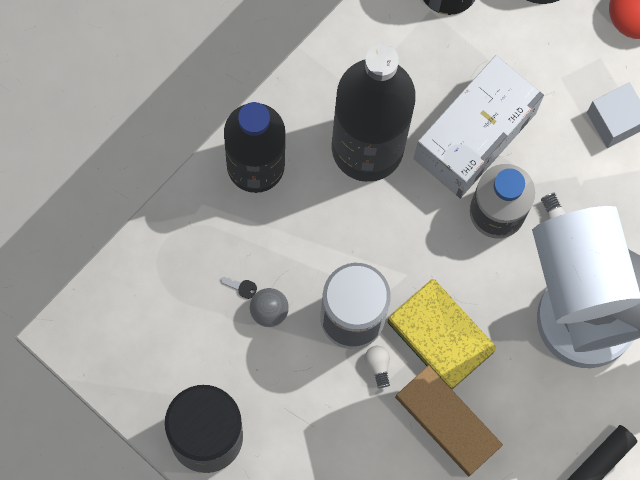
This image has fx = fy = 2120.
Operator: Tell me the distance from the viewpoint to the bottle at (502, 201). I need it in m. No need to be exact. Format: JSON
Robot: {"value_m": 2.1}
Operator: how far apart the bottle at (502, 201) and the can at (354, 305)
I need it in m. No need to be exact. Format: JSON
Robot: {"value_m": 0.2}
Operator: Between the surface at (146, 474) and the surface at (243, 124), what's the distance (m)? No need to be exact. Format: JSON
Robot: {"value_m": 0.9}
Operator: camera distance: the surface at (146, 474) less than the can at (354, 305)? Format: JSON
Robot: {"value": false}
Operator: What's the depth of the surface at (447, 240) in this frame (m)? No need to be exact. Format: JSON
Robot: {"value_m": 2.2}
